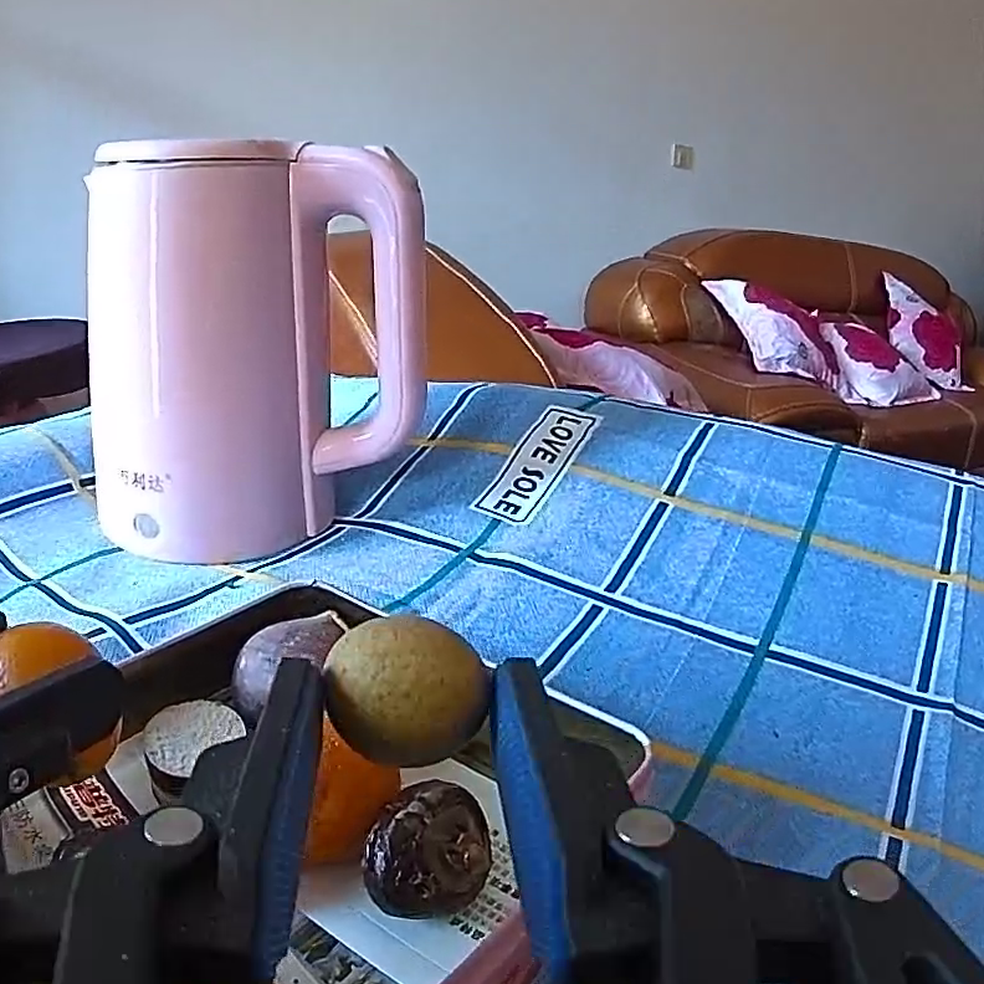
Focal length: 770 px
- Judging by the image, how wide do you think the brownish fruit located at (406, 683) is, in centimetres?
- ~2.6 centimetres.
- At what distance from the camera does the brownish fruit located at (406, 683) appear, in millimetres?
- ~114 millimetres.
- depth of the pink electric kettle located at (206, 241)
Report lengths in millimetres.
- ~338 millimetres.
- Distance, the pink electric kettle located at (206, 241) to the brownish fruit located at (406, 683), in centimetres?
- ~28.1 centimetres.
